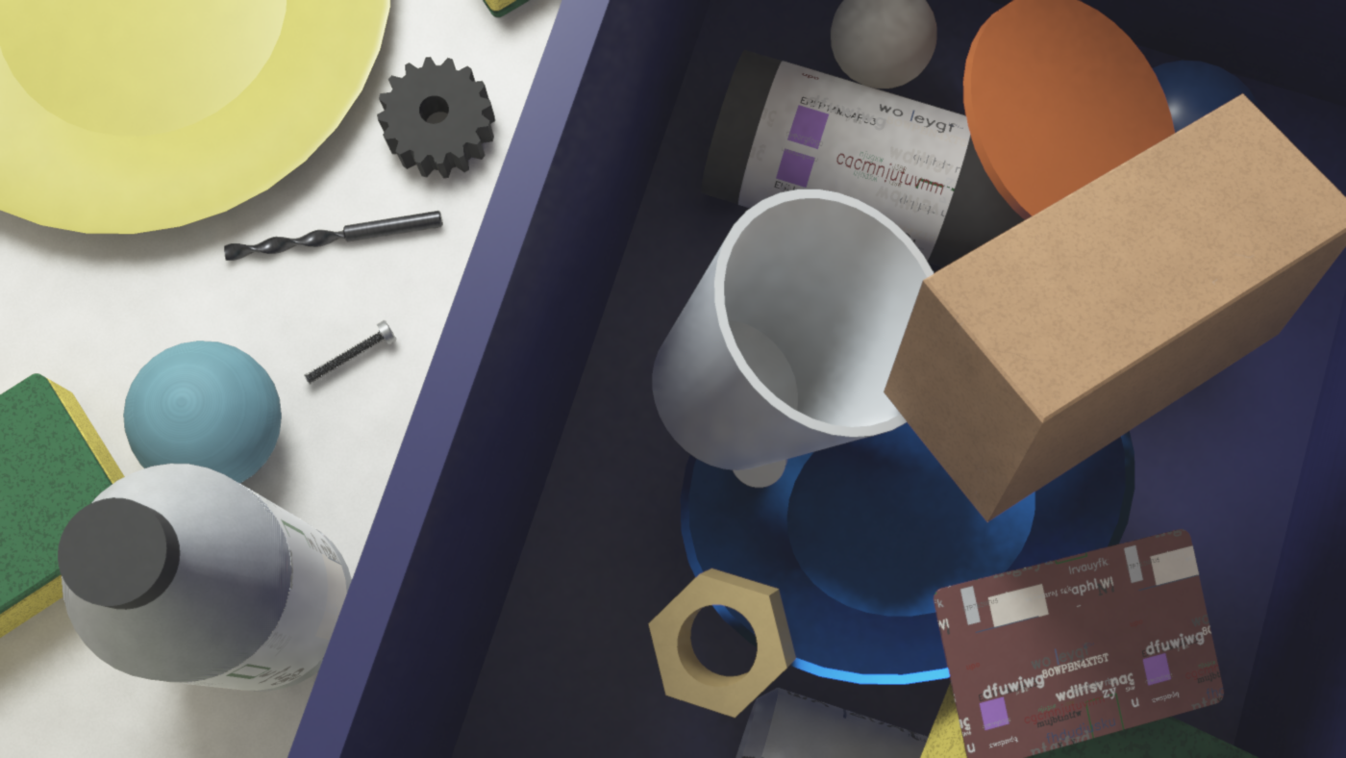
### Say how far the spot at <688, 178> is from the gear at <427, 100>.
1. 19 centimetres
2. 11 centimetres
2

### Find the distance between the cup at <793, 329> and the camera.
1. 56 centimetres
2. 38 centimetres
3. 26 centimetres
1

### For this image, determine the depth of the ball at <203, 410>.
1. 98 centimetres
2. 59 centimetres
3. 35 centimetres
2

